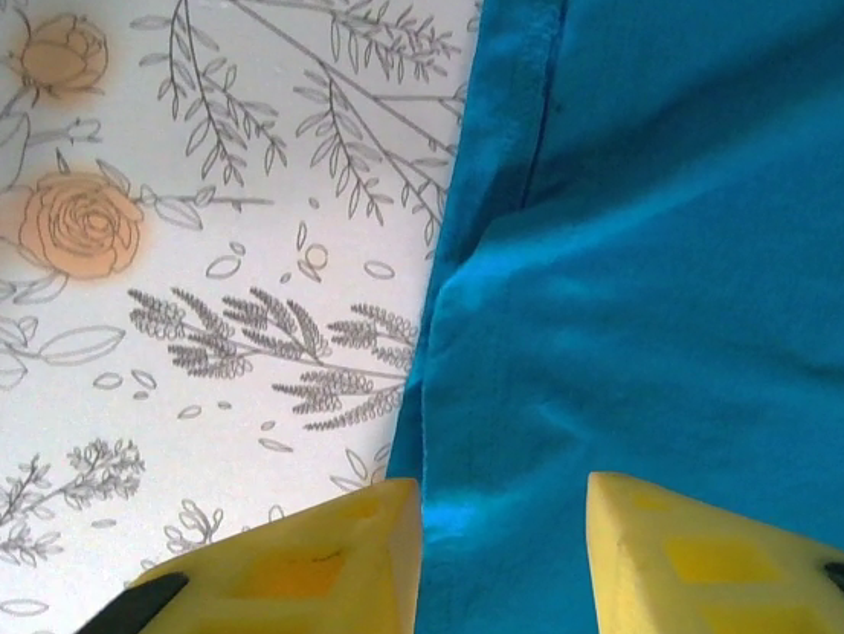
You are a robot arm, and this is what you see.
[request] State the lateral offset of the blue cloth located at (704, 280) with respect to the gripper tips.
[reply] right: 5.8 centimeters
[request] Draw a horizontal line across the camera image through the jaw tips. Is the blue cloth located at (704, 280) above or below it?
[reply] above
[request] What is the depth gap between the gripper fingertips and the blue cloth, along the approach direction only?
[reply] around 8.5 centimeters
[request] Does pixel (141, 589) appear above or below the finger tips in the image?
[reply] below
